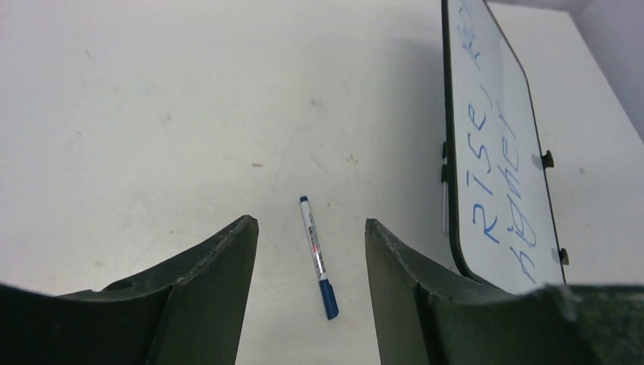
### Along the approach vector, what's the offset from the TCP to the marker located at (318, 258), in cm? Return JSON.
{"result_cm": 9.4}

